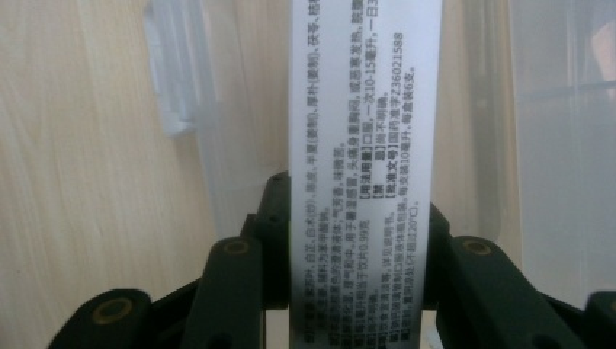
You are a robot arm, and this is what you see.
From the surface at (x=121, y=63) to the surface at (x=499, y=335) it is 257 mm.
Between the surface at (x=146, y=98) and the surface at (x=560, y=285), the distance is 348 mm.
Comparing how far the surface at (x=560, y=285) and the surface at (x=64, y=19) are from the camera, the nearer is the surface at (x=64, y=19).
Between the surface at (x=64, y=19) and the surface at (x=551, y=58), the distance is 347 mm.
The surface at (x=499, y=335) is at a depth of 49 mm.
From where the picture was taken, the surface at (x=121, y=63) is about 221 mm away.
